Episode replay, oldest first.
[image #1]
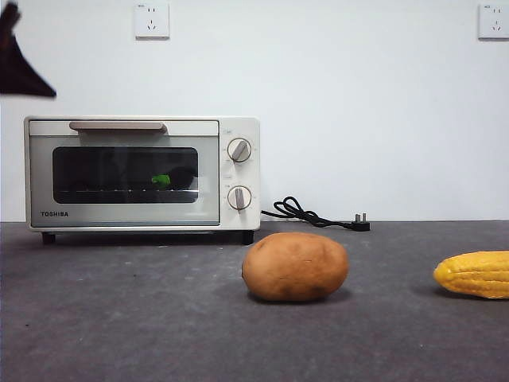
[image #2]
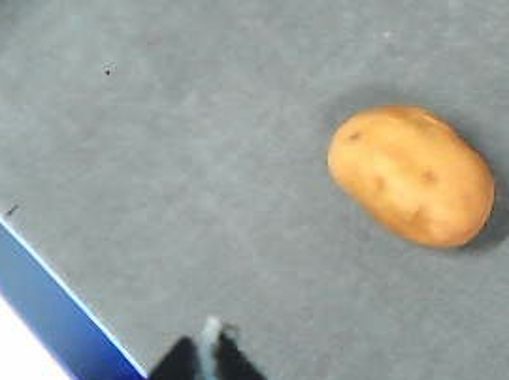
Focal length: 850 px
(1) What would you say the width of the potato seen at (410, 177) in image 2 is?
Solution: Somewhere near 6.2 centimeters.
